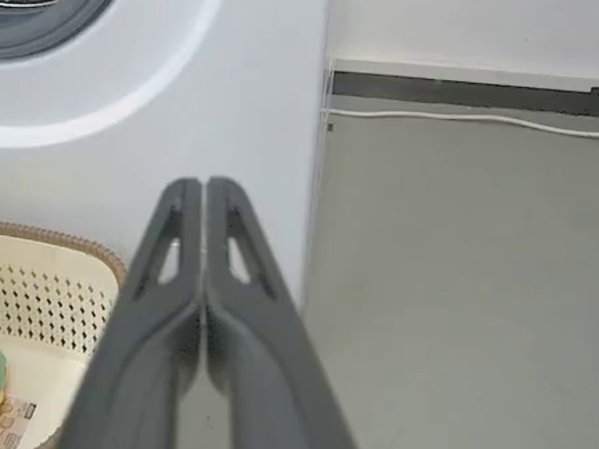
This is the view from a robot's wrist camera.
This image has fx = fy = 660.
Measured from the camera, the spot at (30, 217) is 24.0 inches away.
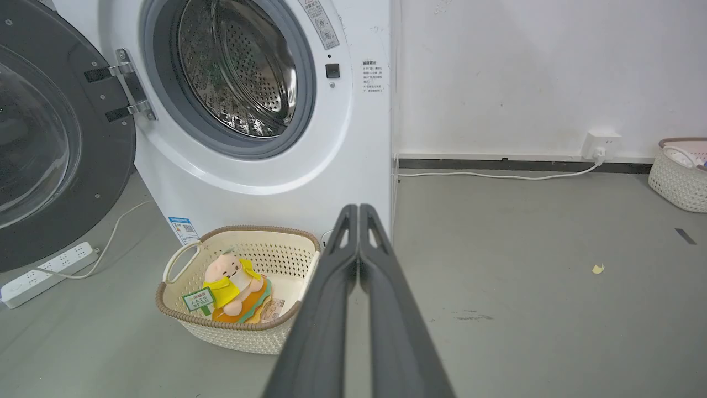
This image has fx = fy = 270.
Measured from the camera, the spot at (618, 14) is 27.6 inches away.
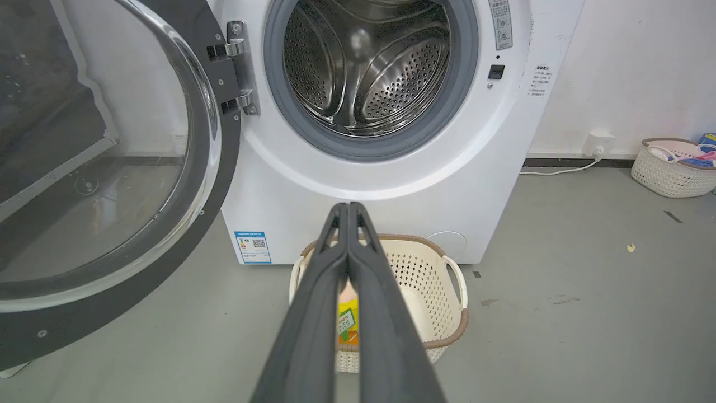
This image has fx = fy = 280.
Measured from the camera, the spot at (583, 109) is 39.3 inches away.
